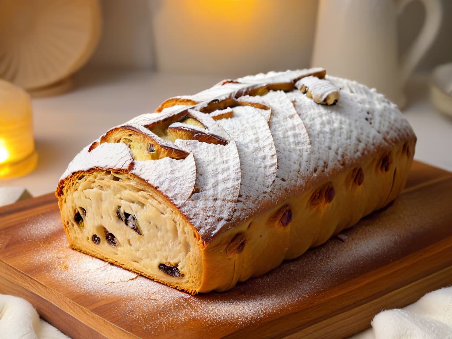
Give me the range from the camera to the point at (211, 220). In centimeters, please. It's 53 cm away.
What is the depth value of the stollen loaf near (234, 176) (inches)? 21 in.
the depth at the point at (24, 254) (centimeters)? About 59 cm from the camera.
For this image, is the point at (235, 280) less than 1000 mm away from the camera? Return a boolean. True
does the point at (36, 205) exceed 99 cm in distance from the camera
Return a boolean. False
